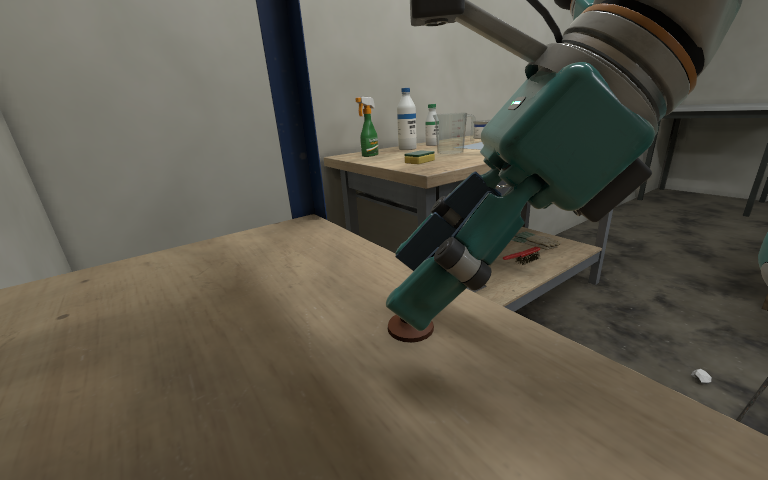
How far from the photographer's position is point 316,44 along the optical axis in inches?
51.83

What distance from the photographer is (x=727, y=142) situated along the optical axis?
342.3 cm

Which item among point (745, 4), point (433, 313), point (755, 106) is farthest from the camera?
point (745, 4)

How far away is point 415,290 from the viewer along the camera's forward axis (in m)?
0.178

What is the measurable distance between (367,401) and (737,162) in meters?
4.859

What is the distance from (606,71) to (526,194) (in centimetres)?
5.8

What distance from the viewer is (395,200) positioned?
120.4cm

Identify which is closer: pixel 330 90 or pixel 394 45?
pixel 330 90

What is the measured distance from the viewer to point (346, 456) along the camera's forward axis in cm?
15.1

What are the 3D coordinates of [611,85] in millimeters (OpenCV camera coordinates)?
(94, -64, 141)

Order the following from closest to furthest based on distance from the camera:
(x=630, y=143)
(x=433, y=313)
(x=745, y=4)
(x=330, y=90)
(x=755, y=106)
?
(x=630, y=143) < (x=433, y=313) < (x=330, y=90) < (x=755, y=106) < (x=745, y=4)

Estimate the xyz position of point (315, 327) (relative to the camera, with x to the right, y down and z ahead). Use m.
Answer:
(-0.049, 0.062, 0.242)

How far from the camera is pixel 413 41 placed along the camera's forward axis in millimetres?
1563

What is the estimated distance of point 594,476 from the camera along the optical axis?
5.40 inches

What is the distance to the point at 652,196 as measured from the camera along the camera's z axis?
3.681 meters

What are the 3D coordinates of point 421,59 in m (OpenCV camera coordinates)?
(0.177, -0.854, 1.614)

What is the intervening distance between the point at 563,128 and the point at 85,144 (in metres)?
1.311

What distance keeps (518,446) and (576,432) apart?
2.9 cm

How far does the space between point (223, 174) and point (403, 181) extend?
2.232 feet

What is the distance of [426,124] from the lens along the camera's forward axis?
5.112ft

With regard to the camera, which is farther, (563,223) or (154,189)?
(563,223)

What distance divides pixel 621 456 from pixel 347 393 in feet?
0.416

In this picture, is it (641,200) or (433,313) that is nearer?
(433,313)
